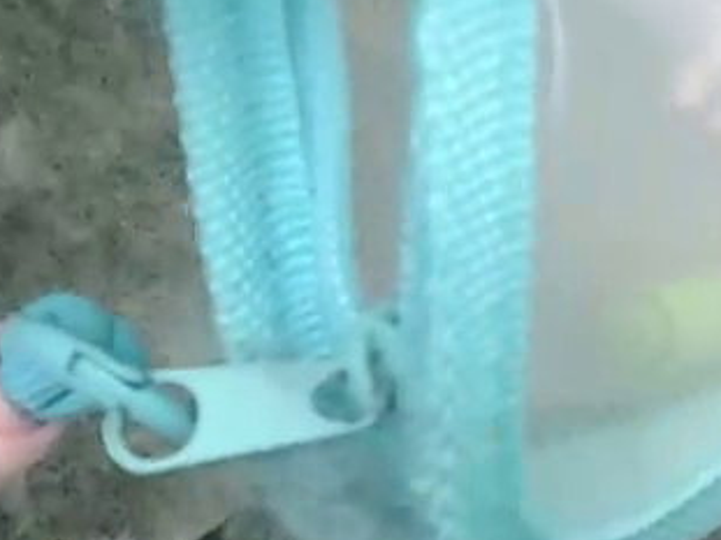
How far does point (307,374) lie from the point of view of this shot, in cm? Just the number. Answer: 9.9
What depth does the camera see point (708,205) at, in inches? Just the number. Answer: 8.0
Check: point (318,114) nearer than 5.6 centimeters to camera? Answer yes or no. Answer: No.
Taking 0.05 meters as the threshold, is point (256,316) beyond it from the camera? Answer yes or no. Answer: Yes.
